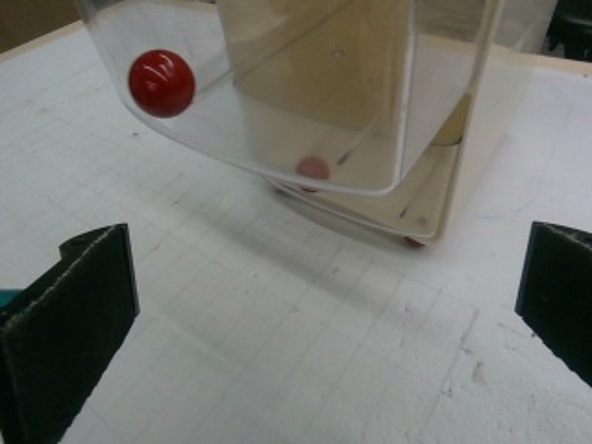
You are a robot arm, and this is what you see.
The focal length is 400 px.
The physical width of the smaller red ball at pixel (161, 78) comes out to 0.7 inches.
